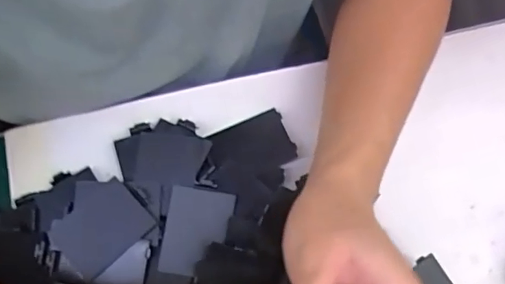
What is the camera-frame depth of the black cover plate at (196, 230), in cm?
37.3
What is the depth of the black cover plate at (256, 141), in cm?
40.3
